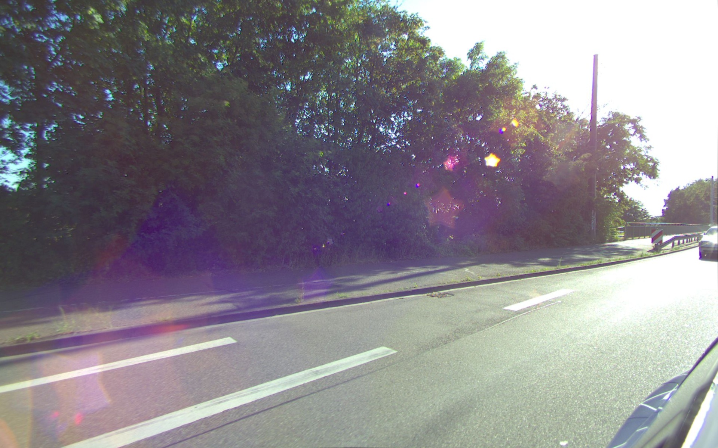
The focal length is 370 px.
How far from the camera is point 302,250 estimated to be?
35.5ft

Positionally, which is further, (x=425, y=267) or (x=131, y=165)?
(x=425, y=267)

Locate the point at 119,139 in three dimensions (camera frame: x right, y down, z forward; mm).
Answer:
(-4879, -1605, 7700)

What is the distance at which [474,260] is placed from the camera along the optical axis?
40.6 feet

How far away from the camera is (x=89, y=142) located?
7.73 m

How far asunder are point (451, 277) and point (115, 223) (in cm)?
789

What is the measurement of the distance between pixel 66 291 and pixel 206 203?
10.9 ft

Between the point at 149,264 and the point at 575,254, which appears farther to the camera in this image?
the point at 575,254

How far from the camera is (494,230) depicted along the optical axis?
17.7 metres

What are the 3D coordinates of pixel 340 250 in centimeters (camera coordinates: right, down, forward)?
(-44, 92, 1142)

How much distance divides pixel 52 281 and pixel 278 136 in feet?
19.5

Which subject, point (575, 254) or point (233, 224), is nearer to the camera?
point (233, 224)

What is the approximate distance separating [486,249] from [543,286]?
7116 mm

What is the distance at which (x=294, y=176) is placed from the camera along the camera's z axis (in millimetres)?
9659

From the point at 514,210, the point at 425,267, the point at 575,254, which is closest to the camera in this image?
the point at 425,267

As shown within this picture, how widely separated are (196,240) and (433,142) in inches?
389

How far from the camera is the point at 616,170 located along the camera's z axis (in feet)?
87.3

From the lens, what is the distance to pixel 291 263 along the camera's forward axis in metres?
10.3

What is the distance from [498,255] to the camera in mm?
14003

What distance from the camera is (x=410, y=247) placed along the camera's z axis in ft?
44.8

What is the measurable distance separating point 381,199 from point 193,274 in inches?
242

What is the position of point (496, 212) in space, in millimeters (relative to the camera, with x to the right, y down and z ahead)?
(7141, -362, 18616)

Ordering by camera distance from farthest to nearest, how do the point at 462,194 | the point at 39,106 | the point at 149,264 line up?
the point at 462,194
the point at 149,264
the point at 39,106
